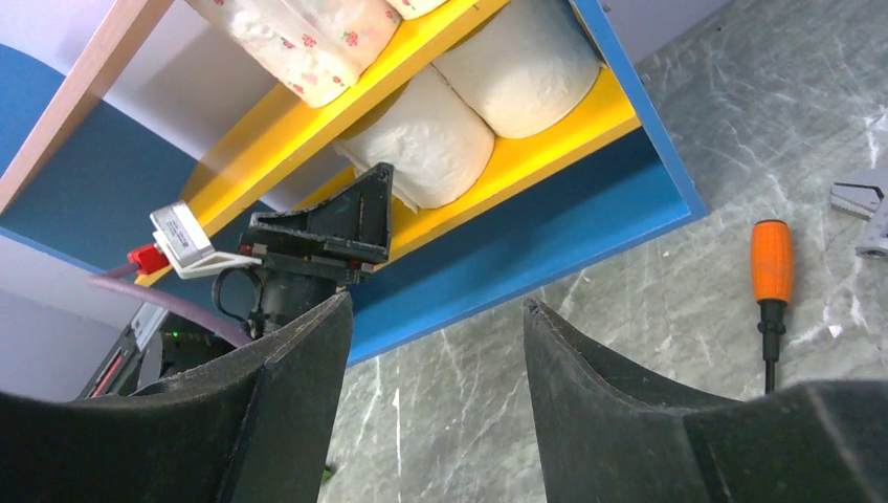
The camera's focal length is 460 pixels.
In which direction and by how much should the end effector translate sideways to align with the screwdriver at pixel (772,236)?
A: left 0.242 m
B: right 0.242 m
B
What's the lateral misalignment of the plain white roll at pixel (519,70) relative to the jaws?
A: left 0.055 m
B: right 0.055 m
B
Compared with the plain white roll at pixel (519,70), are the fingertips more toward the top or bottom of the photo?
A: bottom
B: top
A
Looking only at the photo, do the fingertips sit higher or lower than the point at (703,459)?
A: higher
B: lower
A
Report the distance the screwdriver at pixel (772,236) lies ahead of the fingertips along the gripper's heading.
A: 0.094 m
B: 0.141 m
B
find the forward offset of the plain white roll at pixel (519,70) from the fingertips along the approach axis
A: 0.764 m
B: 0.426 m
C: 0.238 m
C
